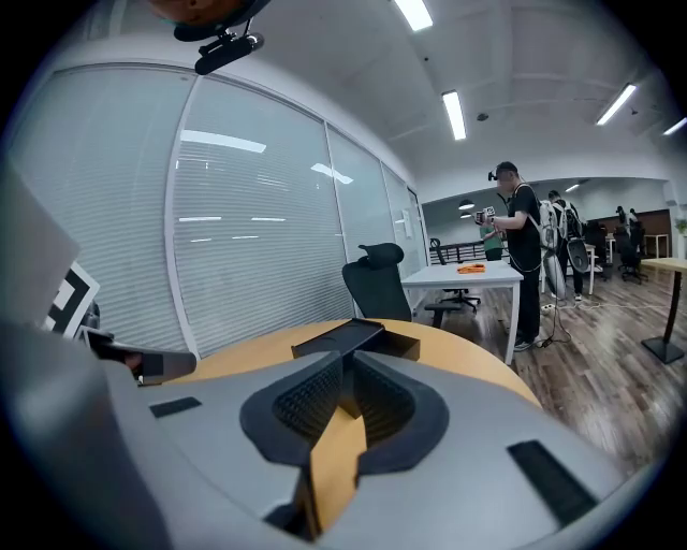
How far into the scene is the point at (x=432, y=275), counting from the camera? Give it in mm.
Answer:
1431mm, roughly.
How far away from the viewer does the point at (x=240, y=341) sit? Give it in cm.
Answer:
I'd say 65.3cm.
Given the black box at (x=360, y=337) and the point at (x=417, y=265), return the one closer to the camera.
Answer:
The black box at (x=360, y=337), I think.
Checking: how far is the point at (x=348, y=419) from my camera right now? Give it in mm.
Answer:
I'd estimate 237mm.
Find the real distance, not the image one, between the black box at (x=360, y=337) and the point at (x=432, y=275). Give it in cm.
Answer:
It's about 128.7cm.
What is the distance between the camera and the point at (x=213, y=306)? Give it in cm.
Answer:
Somewhere near 58.3cm.
